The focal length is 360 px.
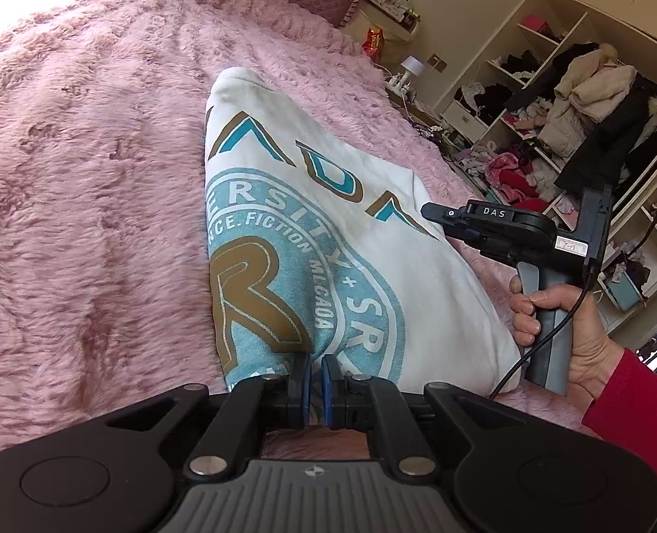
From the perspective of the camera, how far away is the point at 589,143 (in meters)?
1.58

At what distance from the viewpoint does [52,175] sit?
6.33 inches

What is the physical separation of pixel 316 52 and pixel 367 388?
139.3cm

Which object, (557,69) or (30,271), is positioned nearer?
(30,271)

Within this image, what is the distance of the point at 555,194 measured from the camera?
181.7 centimetres

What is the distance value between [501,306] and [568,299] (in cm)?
12.9

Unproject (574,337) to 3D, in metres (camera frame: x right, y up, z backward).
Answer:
(0.238, -0.066, -0.281)

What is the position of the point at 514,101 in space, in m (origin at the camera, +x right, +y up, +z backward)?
(1.333, 1.183, -2.097)

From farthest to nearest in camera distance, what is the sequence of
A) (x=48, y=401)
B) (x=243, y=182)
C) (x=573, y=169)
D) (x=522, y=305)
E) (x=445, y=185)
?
(x=573, y=169)
(x=445, y=185)
(x=522, y=305)
(x=243, y=182)
(x=48, y=401)

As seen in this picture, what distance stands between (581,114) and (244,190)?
2383 mm

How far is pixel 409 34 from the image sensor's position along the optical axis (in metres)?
1.87

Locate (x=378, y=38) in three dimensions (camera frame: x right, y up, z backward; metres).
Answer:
(0.288, 1.254, -1.661)

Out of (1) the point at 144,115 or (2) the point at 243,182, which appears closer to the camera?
(2) the point at 243,182

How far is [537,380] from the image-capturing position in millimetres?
281

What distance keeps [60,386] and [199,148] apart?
0.720 feet

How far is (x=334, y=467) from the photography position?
61 mm

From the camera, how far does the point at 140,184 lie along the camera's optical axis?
0.662ft

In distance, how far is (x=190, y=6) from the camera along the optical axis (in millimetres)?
805

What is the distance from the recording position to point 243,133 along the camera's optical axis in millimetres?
263

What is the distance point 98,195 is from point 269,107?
218mm

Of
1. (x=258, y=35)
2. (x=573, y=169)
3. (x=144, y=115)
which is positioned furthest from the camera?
(x=573, y=169)

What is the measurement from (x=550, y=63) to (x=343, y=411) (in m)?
2.78
